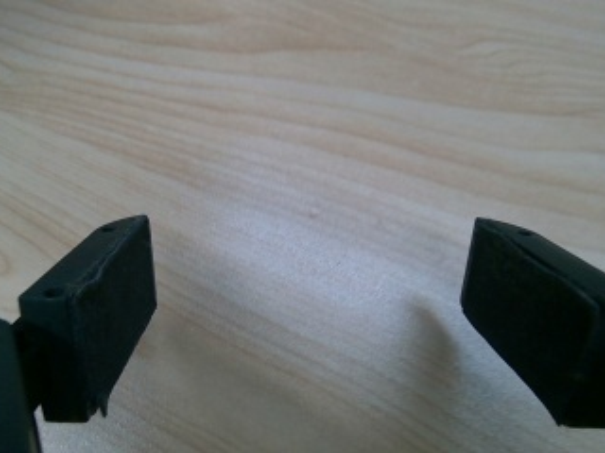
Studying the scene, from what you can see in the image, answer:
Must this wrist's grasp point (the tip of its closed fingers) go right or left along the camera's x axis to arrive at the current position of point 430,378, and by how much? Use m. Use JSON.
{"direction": "right", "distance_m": 0.032}

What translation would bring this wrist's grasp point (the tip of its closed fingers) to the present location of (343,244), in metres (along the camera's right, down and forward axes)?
(0.011, -0.001, 0.012)

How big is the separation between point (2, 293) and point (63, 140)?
2.21 inches

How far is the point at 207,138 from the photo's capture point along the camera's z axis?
0.463 ft

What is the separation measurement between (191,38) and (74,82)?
4.9 centimetres

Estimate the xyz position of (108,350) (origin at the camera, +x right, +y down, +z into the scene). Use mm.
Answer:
(-35, 22, 72)

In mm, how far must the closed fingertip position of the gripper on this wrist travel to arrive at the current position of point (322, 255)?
12

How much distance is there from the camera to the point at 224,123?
0.474 ft

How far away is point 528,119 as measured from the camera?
5.92 inches

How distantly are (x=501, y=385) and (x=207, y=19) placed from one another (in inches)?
6.66

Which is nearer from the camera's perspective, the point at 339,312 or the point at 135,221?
the point at 135,221

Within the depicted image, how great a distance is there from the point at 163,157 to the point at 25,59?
3.14 inches

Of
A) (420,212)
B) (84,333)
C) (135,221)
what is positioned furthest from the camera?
(420,212)

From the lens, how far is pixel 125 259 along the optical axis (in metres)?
0.079

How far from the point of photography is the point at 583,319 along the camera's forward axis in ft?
0.222

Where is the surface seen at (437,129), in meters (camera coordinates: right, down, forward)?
(0.047, -0.034, 0.147)

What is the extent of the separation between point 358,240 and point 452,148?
1.94 inches

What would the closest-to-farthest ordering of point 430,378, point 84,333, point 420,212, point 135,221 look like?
point 84,333, point 135,221, point 430,378, point 420,212

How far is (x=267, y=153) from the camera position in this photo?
139 mm

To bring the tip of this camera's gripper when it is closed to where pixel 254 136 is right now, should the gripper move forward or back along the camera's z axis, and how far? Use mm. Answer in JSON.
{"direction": "forward", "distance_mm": 30}

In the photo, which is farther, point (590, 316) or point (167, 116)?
point (167, 116)

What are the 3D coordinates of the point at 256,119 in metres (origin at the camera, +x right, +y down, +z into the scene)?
(-0.017, -0.038, 0.146)

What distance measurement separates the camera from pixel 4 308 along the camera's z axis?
0.111 metres

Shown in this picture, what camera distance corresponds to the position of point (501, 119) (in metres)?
0.150

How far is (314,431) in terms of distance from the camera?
0.333ft

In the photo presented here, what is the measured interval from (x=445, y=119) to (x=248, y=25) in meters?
0.088

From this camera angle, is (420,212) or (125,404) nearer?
(125,404)
